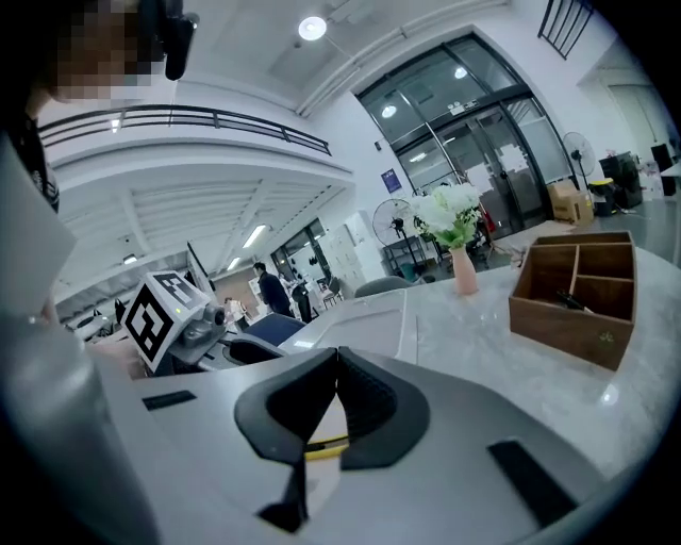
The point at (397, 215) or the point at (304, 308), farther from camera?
the point at (397, 215)
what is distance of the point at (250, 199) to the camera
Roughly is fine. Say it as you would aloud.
two hundred sixty-two centimetres
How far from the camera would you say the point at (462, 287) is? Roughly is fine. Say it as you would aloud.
thirty-eight centimetres
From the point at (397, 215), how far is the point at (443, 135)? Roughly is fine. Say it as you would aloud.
two hundred centimetres
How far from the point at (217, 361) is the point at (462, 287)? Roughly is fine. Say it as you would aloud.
fifty-two centimetres
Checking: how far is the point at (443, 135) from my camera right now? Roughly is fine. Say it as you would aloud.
two hundred thirty-six centimetres
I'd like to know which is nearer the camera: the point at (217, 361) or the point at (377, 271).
the point at (217, 361)
